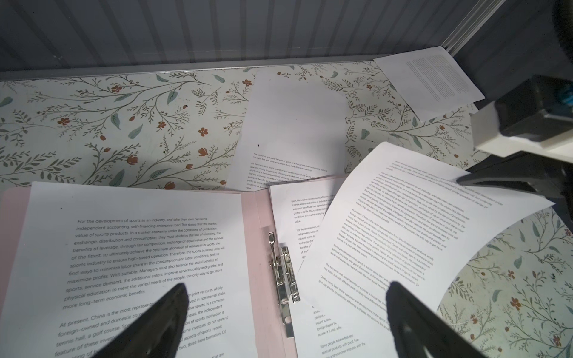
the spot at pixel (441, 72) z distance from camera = 59 cm
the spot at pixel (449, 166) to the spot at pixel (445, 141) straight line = 29 cm
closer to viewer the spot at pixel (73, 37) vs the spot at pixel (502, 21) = The spot at pixel (73, 37)
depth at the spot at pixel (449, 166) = 26 cm
